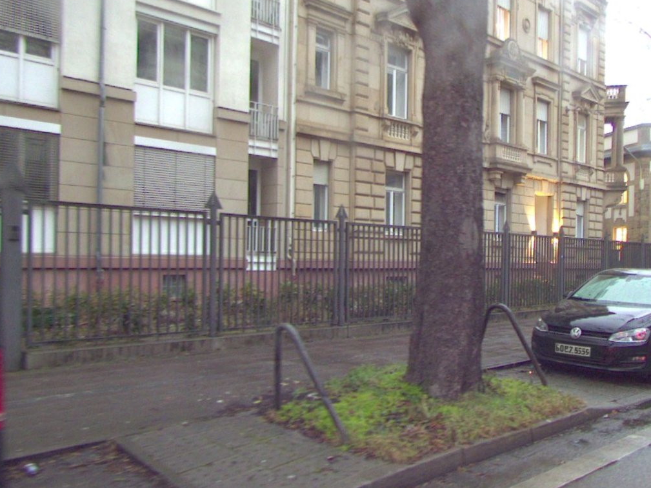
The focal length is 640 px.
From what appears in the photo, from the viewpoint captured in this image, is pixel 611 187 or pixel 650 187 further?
pixel 650 187

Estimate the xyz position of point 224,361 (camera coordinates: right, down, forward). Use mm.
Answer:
(-1310, 1473, 8388)

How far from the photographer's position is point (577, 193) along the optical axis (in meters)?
28.0

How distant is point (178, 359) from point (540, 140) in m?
22.1

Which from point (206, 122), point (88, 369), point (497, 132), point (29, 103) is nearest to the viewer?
point (88, 369)

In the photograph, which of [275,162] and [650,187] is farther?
[650,187]

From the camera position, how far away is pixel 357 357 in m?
8.75

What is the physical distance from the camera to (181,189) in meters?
15.6

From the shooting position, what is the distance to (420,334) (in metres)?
6.30

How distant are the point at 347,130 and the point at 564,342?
11907mm

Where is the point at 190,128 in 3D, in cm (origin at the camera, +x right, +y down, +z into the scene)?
(-326, -270, 1578)

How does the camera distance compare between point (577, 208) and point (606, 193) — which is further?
point (606, 193)

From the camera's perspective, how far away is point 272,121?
17.4 metres

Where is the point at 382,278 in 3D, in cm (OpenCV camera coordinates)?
(112, 66, 1245)

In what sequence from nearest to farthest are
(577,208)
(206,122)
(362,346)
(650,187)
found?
(362,346)
(206,122)
(577,208)
(650,187)

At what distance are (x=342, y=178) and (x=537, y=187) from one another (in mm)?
10811

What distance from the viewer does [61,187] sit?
13712 millimetres

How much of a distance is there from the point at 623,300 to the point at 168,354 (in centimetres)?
627

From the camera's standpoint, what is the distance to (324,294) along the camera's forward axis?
10855 mm

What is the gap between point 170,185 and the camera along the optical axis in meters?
15.4

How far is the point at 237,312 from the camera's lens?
12021 millimetres

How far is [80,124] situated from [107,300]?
6.70 metres

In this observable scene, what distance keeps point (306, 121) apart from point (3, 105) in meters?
7.78
